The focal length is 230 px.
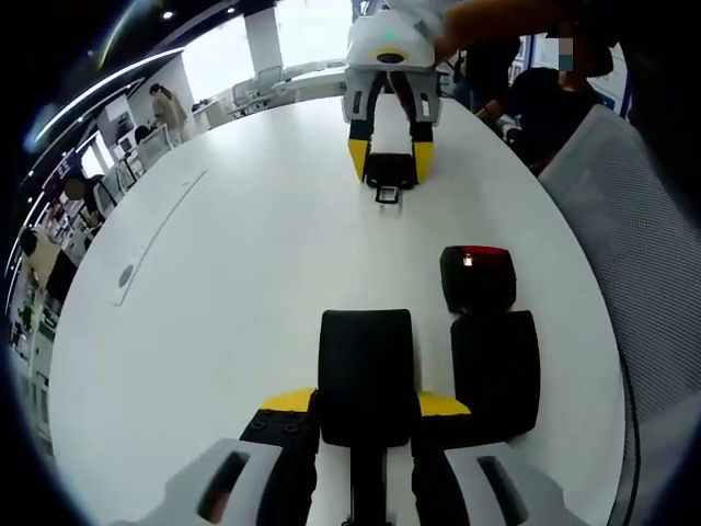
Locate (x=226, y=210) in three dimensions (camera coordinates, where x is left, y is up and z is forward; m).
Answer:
(0.168, 0.084, 0.244)

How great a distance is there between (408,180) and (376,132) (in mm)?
186

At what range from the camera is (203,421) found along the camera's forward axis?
0.117 metres

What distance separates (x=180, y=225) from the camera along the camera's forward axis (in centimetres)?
24.5

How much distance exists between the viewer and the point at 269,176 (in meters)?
0.276

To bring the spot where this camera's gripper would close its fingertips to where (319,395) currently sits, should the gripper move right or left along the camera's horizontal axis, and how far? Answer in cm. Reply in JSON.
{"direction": "left", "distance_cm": 2.4}

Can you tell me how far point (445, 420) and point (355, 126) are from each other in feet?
0.862

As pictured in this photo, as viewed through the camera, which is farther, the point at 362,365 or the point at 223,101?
the point at 223,101

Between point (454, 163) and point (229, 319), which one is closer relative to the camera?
point (229, 319)

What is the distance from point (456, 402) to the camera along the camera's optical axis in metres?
0.085

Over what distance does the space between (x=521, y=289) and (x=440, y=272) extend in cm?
7.4

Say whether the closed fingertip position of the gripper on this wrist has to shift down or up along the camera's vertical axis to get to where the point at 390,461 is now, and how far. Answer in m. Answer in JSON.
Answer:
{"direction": "down", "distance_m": 0.050}

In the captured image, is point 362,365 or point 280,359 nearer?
point 362,365

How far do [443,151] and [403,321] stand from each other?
0.283 m

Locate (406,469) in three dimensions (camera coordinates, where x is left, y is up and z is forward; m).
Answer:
(-0.027, -0.113, 0.101)

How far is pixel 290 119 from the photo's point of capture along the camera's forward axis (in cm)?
44.0

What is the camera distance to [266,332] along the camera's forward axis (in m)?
0.156

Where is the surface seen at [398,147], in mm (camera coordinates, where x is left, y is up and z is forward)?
(-54, 192, 298)

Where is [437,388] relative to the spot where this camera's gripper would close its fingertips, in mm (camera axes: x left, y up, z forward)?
(-44, -10, 12)

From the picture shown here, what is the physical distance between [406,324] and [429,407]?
0.047 m

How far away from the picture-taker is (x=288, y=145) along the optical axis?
1.106ft

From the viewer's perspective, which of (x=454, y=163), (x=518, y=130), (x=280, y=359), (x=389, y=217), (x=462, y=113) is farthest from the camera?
(x=518, y=130)

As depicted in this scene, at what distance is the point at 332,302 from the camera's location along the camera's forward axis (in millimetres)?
166

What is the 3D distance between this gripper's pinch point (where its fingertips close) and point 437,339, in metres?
0.059

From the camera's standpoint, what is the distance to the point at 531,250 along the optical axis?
181 millimetres

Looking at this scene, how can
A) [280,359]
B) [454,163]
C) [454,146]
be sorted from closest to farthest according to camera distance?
[280,359] → [454,163] → [454,146]

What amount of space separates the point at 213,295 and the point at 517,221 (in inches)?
12.21
